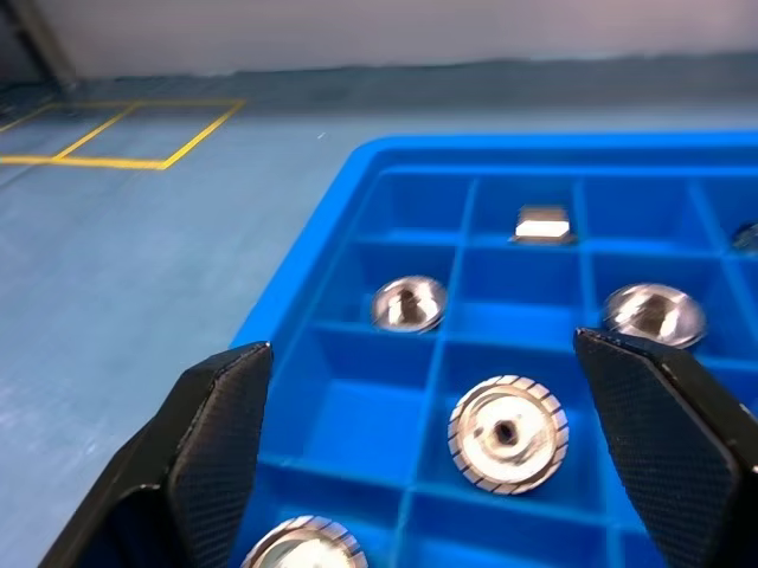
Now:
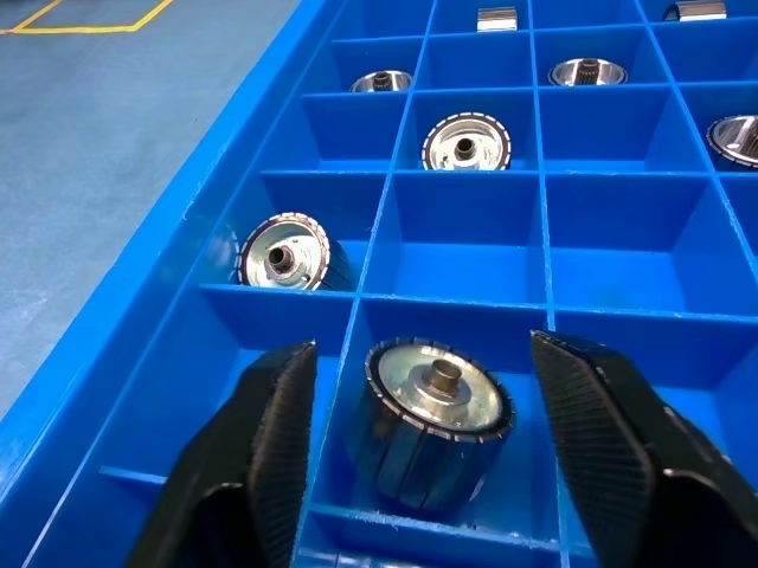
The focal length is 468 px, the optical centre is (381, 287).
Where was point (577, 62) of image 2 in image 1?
[639, 292]
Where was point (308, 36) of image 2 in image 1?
[323, 261]
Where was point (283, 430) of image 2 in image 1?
on the gripper
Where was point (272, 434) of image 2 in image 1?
on the gripper
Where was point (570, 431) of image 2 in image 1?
on the gripper
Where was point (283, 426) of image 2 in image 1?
on the gripper
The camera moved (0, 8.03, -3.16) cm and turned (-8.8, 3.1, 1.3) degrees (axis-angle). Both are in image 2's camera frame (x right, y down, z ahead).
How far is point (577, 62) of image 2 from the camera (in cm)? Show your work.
In image 1: (639, 292)
Lens distortion: small
Without the rotation = (639, 292) rotated by (8.8, -3.1, -1.3) degrees = (609, 215)
Disparity in y = 215 - 62 = 153 px
Pixels from centre = 215 - 287 = -72 px
Depth = (focal length * move down - pixels from centre * move ahead) / disparity = (468 * 8.03 - (-72) * (-3.16)) / 153 = (3758.04 - 227.52) / 153 = 3530.52 / 153 = 23.1 cm
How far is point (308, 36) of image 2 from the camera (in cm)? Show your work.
In image 1: (323, 261)
Lens distortion: small
Without the rotation = (323, 261) rotated by (8.8, -3.1, -1.3) degrees = (294, 189)
Disparity in y = 189 - 36 = 153 px
Pixels from centre = 189 - 287 = -98 px
Depth = (focal length * move down - pixels from centre * move ahead) / disparity = (468 * 8.03 - (-98) * (-3.16)) / 153 = (3758.04 - 309.68) / 153 = 3448.36 / 153 = 22.5 cm
